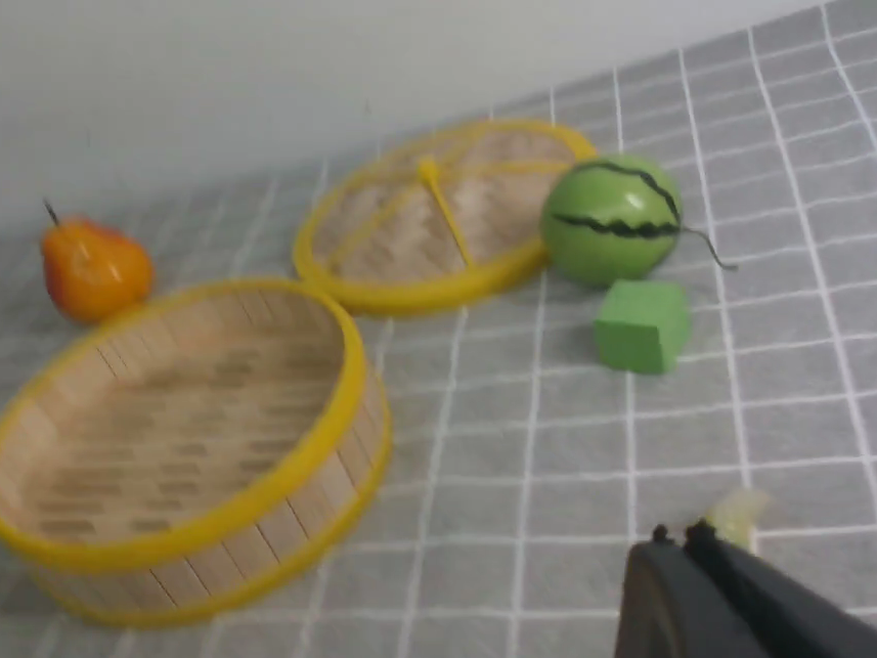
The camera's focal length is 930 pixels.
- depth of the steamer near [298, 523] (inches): 18
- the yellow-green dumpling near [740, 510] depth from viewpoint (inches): 16
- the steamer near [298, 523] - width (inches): 8
